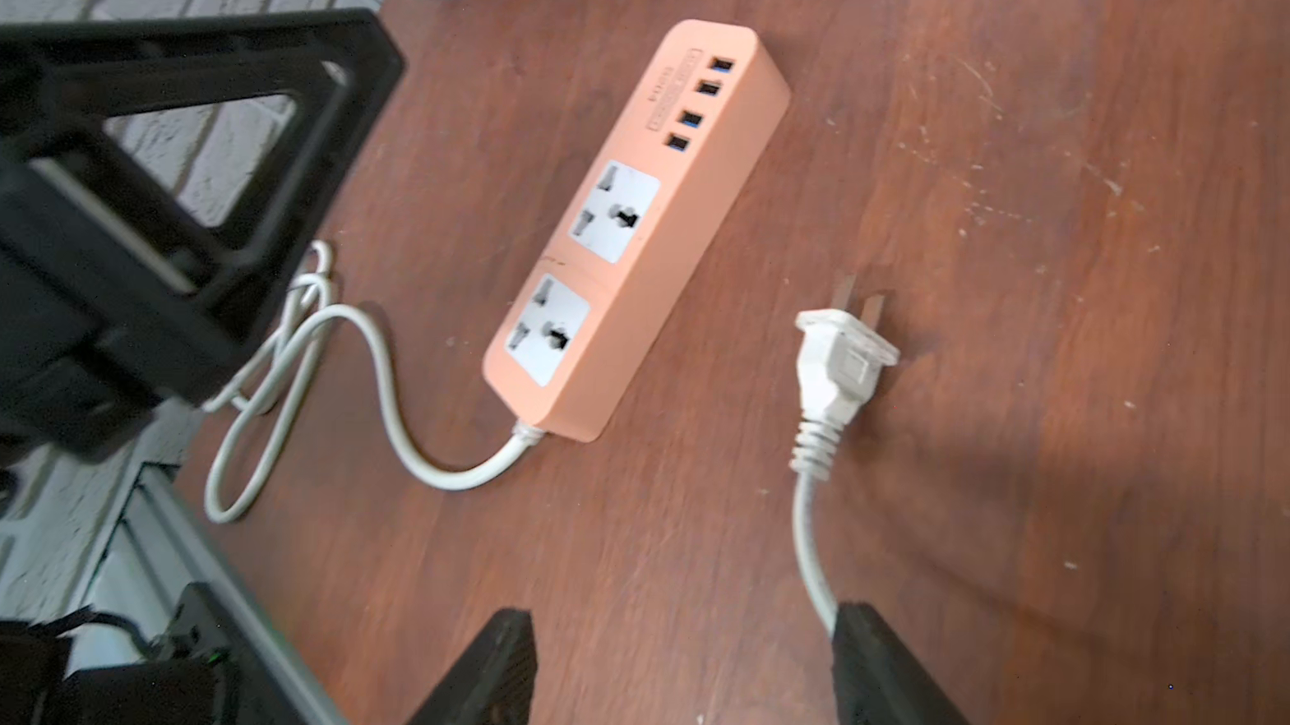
The plug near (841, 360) would end up on which side, right or left, if the picture were turned through 360°?

right

Which side of the image has the plug in it, left or right?

right

